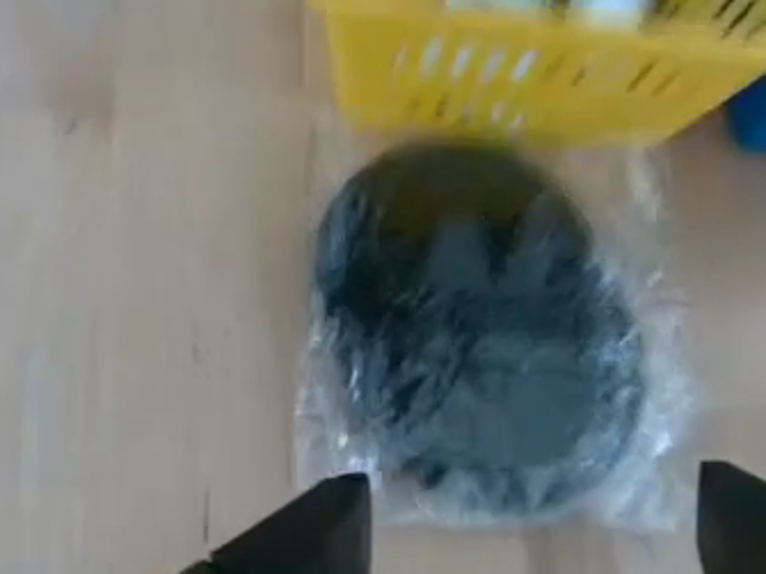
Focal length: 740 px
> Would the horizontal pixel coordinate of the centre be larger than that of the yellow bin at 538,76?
no
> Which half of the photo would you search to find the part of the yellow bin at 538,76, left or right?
right
